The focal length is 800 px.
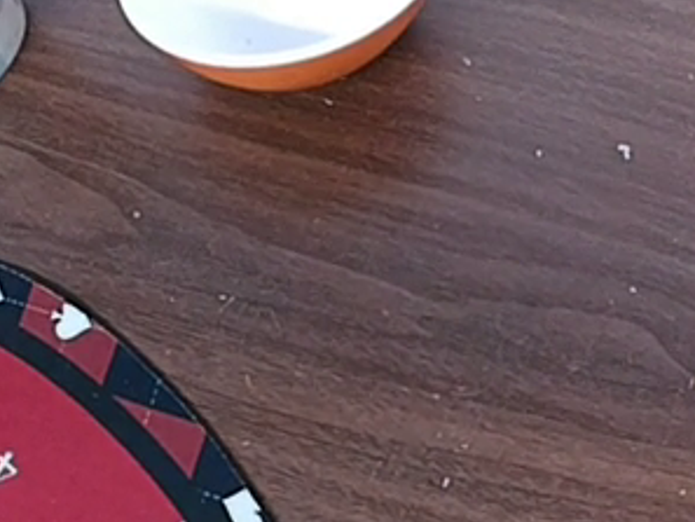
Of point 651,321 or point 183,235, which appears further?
point 183,235

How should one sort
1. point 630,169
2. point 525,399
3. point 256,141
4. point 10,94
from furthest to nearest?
1. point 10,94
2. point 256,141
3. point 630,169
4. point 525,399

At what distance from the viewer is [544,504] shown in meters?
0.24

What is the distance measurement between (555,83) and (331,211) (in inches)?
3.90

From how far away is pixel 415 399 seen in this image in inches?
10.04

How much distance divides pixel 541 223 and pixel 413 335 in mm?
61

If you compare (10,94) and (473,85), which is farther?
(10,94)

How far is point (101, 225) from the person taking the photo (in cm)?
29.3

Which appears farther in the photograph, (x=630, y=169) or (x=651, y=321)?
(x=630, y=169)

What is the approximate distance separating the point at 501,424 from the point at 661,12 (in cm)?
18.3

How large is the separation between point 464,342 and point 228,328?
0.08 metres

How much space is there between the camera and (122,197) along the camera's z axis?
0.971ft

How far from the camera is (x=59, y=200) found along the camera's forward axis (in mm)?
300

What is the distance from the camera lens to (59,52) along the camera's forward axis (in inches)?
12.92

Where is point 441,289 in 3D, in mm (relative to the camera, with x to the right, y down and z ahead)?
(32, 9, 268)

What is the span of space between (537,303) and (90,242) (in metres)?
0.17

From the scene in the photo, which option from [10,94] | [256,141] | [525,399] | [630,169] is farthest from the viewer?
[10,94]

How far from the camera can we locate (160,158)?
0.30 metres

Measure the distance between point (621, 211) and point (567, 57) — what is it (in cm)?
6.8

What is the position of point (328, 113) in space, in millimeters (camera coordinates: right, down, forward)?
(-7, -56, 298)

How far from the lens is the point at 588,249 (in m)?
0.27

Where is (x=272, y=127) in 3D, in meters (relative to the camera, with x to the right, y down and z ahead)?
(-0.028, -0.051, 0.299)

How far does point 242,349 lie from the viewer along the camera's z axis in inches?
10.56
